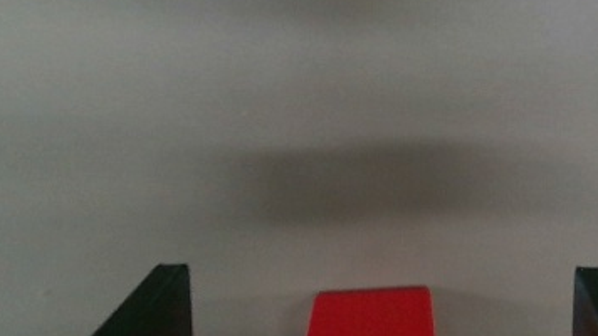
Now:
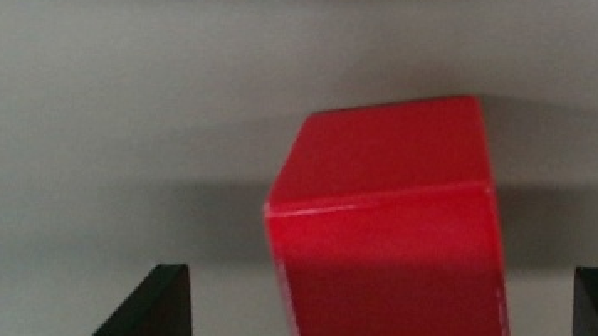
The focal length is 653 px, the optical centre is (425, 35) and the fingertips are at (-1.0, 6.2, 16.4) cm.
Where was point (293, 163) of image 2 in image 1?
out of view
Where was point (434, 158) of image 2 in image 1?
out of view
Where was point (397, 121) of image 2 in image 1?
[376, 307]
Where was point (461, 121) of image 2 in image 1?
[417, 308]
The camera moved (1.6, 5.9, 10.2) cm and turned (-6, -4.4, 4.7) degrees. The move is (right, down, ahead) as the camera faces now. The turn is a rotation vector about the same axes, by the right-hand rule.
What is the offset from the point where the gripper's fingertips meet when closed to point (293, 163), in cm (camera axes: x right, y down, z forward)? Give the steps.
Same point in image 1: out of view, so can't triangulate
Estimated depth ≈ 15.4 cm
Right of the camera = (x − centre x) × depth / focal length = (293 − 425) × 15.4 / 653 = -3.1 cm
Down from the camera = (y − centre y) × depth / focal length = (163 − 35) × 15.4 / 653 = 3.0 cm
From the fingertips = (right, down, depth) − fingertips = (-3.1, 3.0, 15.4) − (-1.0, 6.2, 16.4) = (-2.1, -3.2, -1.0) cm
Between the fingers? no
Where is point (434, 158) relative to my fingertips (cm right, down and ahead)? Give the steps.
Same point in image 1: out of view, so can't triangulate
Estimated depth ≈ 14.8 cm
Right of the camera = (x − centre x) × depth / focal length = (434 − 425) × 14.8 / 653 = 0.2 cm
Down from the camera = (y − centre y) × depth / focal length = (158 − 35) × 14.8 / 653 = 2.8 cm
From the fingertips = (right, down, depth) − fingertips = (0.2, 2.8, 14.8) − (-1.0, 6.2, 16.4) = (1.2, -3.4, -1.6) cm
Between the fingers? no
